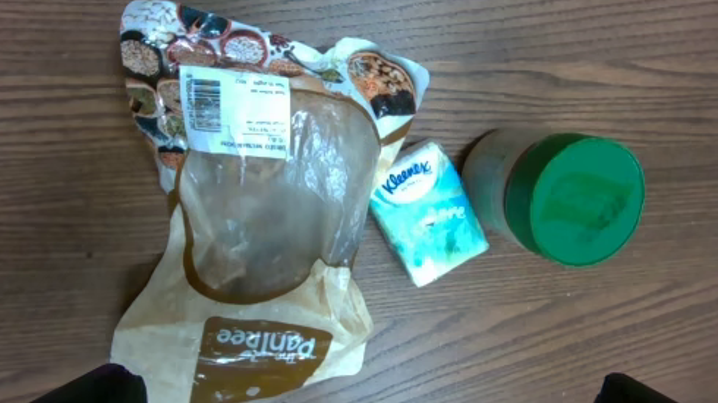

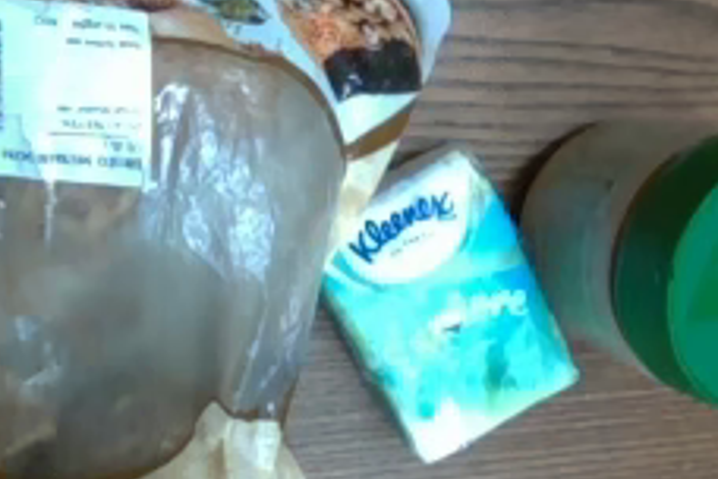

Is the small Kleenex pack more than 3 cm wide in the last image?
Yes.
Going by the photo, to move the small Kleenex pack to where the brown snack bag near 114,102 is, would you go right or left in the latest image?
Left.
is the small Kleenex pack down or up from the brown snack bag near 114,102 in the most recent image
Down.
